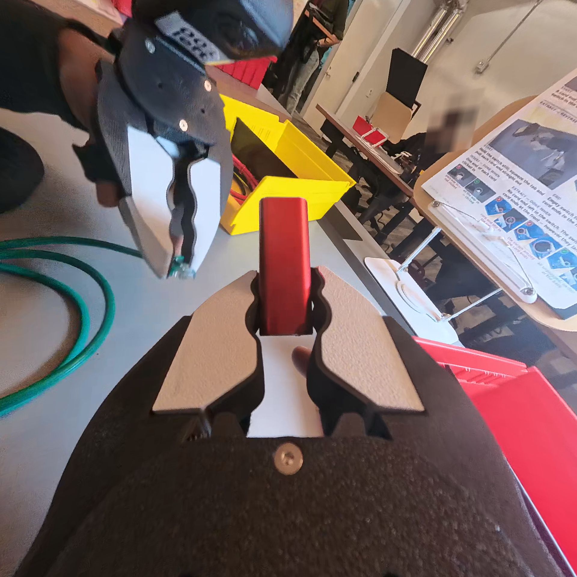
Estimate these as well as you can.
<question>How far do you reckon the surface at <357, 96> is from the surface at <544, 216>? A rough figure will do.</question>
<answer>18 feet</answer>
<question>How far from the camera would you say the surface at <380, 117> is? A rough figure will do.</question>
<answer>6 feet</answer>
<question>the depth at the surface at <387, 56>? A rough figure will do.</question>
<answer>14 feet</answer>
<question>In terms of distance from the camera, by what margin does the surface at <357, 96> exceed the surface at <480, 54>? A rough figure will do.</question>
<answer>3 feet</answer>
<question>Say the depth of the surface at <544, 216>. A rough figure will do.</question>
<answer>1 foot</answer>
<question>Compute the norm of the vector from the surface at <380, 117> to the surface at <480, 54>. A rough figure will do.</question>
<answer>11 feet</answer>
